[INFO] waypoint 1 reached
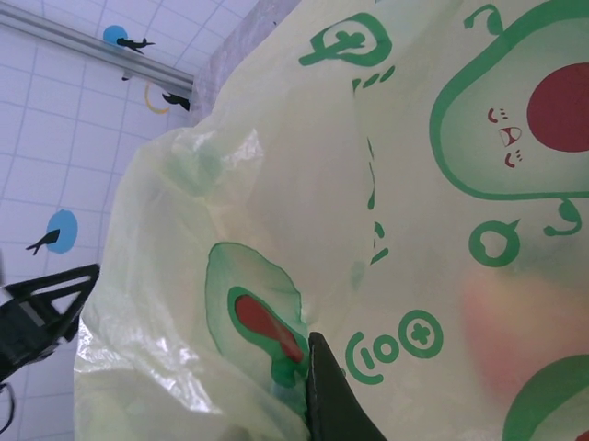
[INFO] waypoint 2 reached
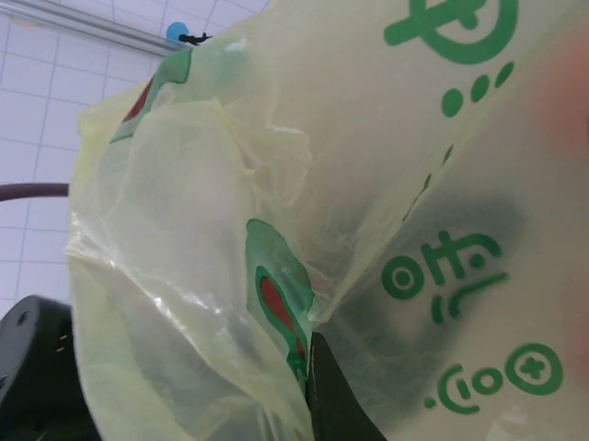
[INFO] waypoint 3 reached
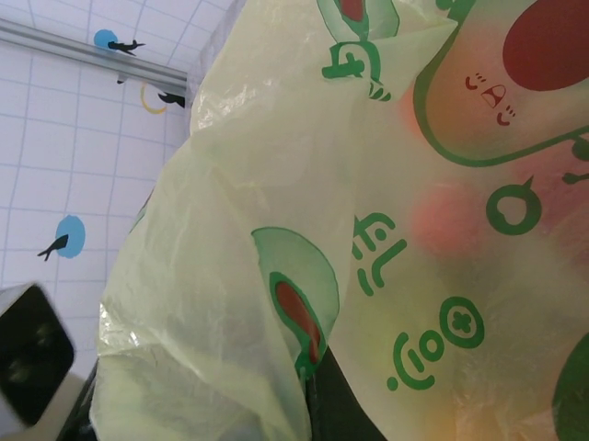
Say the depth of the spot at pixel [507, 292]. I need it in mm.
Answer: Maybe 176 millimetres.
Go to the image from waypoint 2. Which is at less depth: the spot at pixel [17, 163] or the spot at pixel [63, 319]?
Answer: It looks like the spot at pixel [63, 319] is nearer.
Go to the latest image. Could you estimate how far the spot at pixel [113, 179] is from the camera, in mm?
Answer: Its depth is about 752 millimetres.
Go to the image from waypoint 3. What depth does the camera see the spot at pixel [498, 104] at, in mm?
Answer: Somewhere near 185 millimetres.
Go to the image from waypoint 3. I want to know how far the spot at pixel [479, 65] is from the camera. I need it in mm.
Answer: 190 millimetres, roughly.
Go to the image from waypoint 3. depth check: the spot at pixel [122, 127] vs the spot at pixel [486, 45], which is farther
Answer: Farther: the spot at pixel [122, 127]
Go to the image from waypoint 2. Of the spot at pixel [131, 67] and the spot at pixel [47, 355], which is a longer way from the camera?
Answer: The spot at pixel [131, 67] lies farther out.
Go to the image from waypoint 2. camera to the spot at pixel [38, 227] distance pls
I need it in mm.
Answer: Roughly 655 millimetres from the viewpoint.
